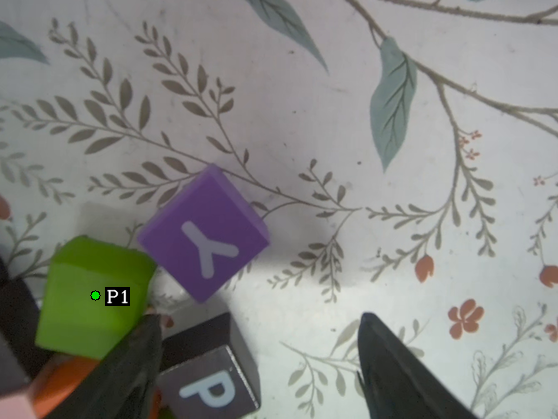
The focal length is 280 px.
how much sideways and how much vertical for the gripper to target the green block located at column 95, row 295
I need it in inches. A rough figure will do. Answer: Left: 2 inches, then up: 1 inch.
